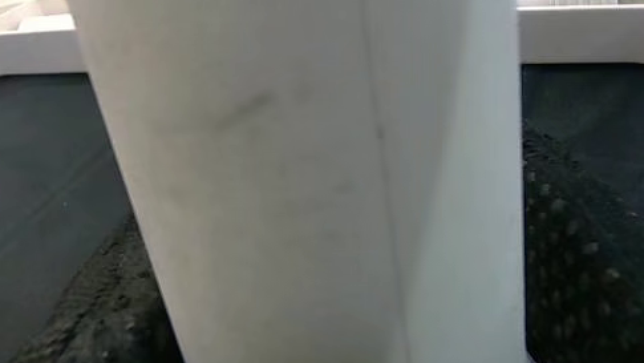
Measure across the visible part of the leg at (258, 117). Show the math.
True size ≈ 4.5 cm
Endpoints: (108, 127), (520, 100)
Size in pixels = √((520 − 108)² + (127 − 100)²) = 413 px
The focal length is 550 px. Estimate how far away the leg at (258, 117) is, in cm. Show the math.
Distance = focal length × true size ÷ size in pixels = 550 × 4.5 ÷ 413 = 6.0 cm
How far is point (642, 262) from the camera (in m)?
0.06
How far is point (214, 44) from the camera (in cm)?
5.3
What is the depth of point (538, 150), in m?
0.07
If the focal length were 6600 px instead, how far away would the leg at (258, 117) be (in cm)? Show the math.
Distance = focal length × true size ÷ size in pixels = 6600 × 4.5 ÷ 413 = 71.9 cm
